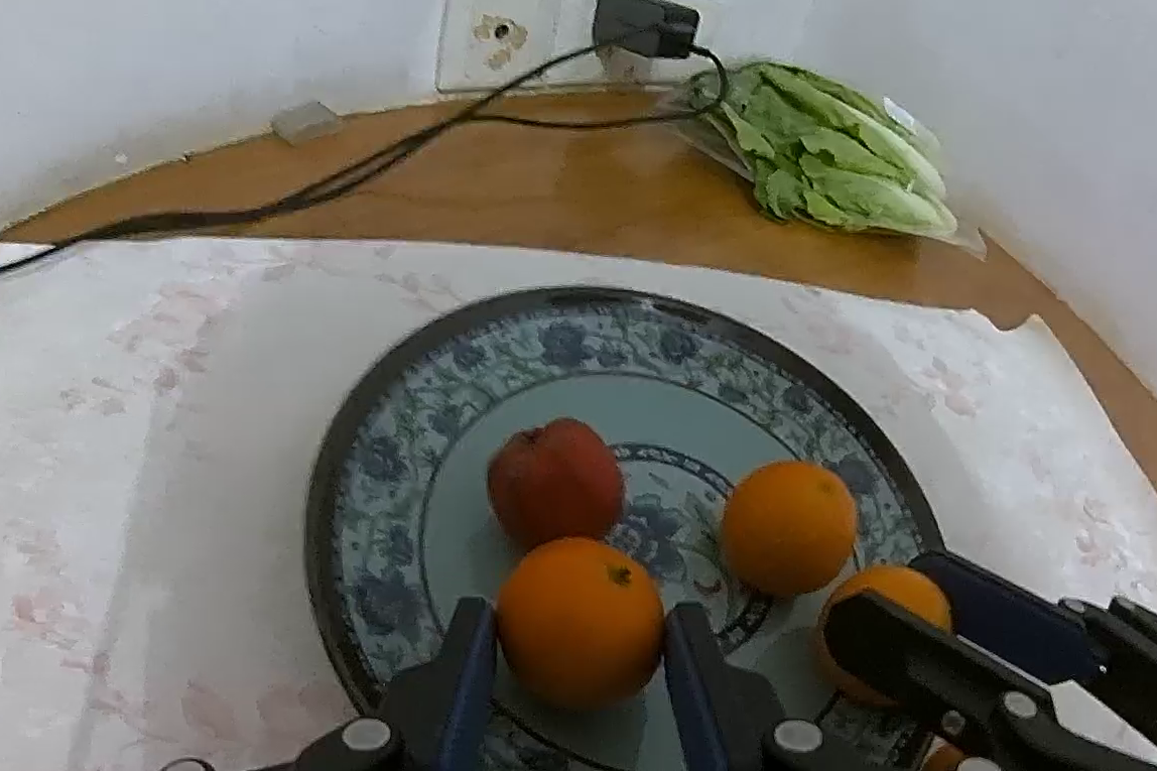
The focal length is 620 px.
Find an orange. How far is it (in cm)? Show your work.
Position in the image: (580, 610)
Endpoints: (580, 536), (580, 709)
Apparent size = 709 − 536 = 173 px
Physical size ≈ 3.4 cm
Distance = focal length × physical size ÷ apparent size = 620 × 3.4 ÷ 173 = 12.2 cm
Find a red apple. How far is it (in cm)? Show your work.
Position in the image: (551, 478)
Endpoints: (491, 508), (616, 465)
Apparent size = √((616 − 491)² + (508 − 465)²) = 132 px
Physical size ≈ 3.0 cm
Distance = focal length × physical size ÷ apparent size = 620 × 3.0 ÷ 132 = 14.1 cm
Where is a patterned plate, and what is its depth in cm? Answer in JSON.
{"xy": [691, 396], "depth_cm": 19.9}
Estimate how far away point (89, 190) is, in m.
0.231
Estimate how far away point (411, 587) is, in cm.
13.6
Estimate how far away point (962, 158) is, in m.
0.457
